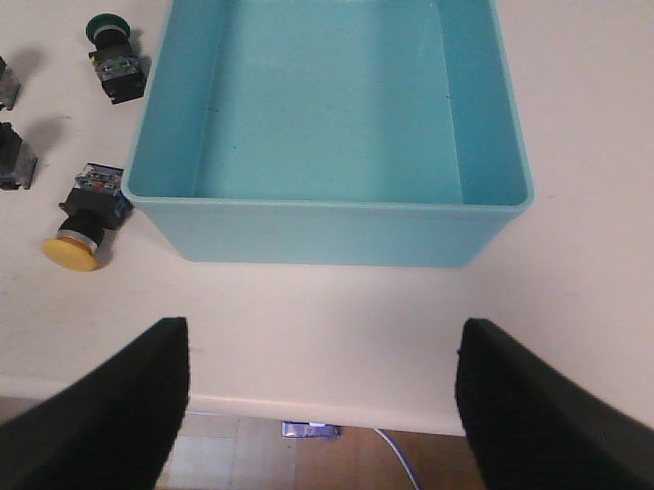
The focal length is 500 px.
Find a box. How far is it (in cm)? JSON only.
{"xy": [317, 132], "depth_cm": 43.3}
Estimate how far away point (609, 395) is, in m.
0.341
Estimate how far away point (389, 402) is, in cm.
33.4
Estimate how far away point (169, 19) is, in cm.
35.5
